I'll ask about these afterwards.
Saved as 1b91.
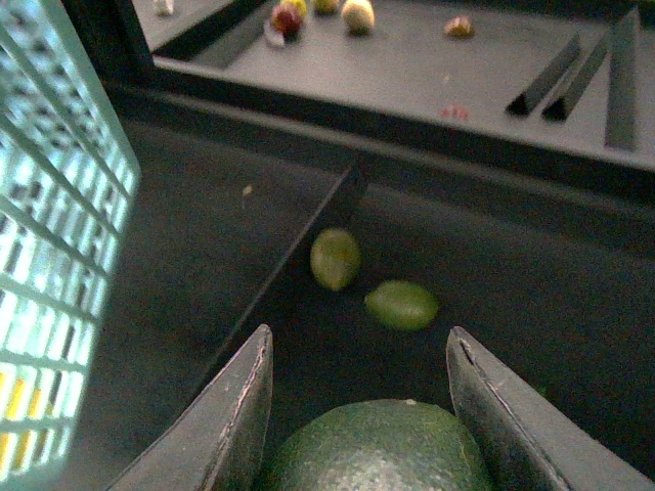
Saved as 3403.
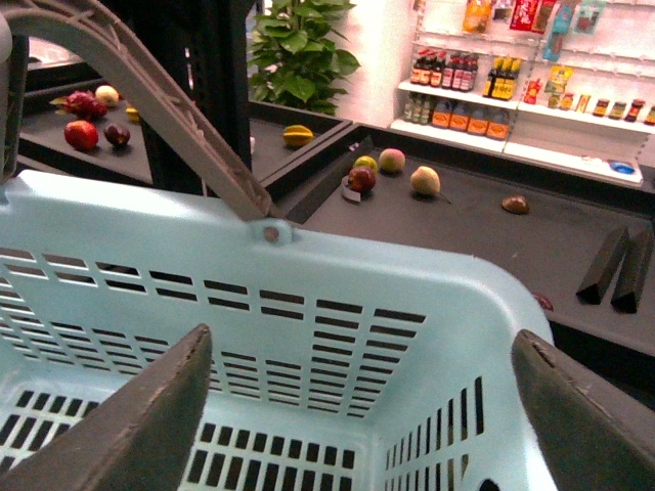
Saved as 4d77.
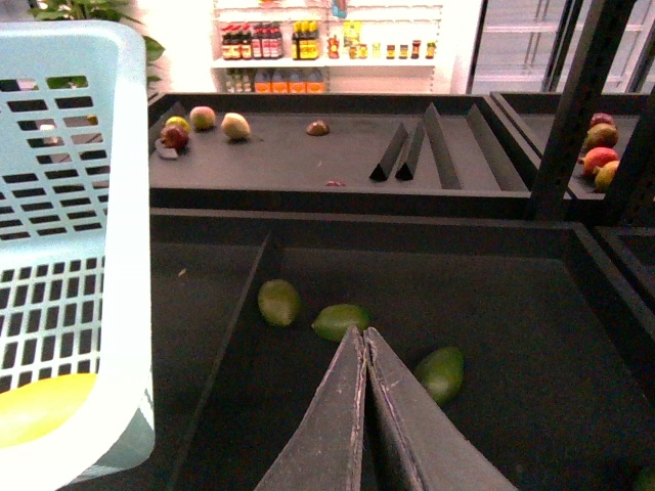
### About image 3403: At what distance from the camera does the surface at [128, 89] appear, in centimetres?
14.7 cm

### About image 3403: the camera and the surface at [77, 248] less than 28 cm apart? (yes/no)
yes

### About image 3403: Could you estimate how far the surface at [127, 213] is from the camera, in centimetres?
19.4 cm

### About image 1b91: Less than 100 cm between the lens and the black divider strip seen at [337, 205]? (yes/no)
yes

